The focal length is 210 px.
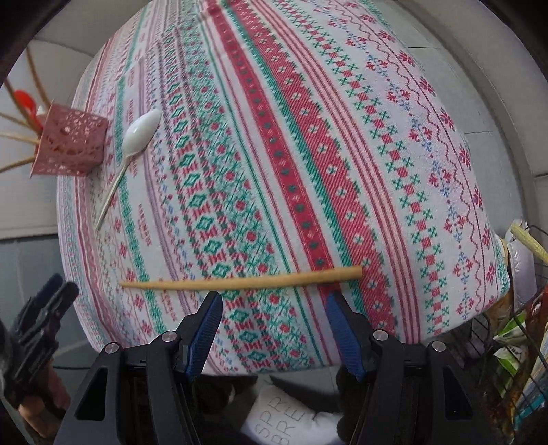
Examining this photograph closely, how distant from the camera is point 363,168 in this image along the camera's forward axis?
11.3cm

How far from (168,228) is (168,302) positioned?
6.7cm

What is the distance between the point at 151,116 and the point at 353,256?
8.31 inches

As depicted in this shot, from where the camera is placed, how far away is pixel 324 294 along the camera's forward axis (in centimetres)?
12.8

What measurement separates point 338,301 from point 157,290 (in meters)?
0.158

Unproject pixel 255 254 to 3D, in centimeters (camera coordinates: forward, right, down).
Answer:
(13.9, -1.3, 0.9)

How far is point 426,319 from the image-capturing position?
0.108 meters

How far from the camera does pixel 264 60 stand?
0.397 ft

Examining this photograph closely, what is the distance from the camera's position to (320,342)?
13.1 centimetres

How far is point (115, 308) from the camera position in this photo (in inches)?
7.70

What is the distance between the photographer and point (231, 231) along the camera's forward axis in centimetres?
14.2

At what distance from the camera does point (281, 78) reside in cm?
12.0

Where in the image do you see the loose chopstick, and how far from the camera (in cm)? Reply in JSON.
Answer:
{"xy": [240, 283], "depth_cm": 14.3}

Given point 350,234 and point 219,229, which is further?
point 219,229

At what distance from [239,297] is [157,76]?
0.248 metres

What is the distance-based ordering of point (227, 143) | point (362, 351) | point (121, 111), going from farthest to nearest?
point (121, 111)
point (227, 143)
point (362, 351)

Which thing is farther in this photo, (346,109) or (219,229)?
(219,229)

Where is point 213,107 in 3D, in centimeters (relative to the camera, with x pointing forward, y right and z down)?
(13.6, -4.8, -10.3)
